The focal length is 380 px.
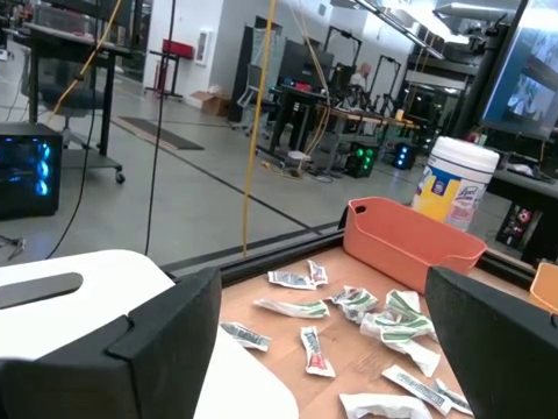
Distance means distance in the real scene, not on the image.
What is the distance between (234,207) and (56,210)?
1154 mm

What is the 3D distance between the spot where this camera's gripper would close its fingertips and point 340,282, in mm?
402

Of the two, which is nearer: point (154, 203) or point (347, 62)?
point (154, 203)

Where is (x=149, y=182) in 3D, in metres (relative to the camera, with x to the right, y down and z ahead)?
(-0.971, -0.205, 2.843)

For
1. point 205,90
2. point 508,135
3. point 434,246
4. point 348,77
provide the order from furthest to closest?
point 205,90
point 348,77
point 508,135
point 434,246

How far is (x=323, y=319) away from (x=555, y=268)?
0.383 meters

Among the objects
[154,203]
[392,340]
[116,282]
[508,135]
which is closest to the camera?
[116,282]

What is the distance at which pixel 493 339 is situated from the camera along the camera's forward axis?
0.075 meters

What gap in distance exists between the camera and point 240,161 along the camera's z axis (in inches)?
159.40

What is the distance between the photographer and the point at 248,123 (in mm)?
5565

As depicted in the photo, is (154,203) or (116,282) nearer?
(116,282)

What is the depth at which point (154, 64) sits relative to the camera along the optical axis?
4.880 metres

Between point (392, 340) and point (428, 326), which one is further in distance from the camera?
point (428, 326)

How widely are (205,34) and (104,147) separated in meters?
3.079

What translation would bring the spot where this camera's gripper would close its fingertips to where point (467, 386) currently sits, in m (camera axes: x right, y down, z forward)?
(0.031, 0.020, -0.025)

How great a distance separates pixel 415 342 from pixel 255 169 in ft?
11.730

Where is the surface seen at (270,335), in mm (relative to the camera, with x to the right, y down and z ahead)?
(-8, 122, 361)

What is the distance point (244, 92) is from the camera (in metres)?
5.424

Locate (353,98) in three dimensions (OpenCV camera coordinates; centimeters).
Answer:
(91.3, -134.9, 456.8)

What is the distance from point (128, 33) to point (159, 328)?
2.621 metres

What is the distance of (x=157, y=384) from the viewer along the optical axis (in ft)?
0.223

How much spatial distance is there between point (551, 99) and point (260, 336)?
1.443 m

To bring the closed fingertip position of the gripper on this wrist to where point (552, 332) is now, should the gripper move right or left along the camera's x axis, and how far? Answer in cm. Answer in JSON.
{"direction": "right", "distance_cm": 3.6}

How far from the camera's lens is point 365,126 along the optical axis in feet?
15.729

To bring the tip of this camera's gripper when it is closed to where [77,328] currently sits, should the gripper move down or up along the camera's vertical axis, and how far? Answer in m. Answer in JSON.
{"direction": "down", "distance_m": 0.055}

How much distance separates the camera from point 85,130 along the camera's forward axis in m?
3.158

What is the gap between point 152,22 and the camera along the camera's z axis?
4501 millimetres
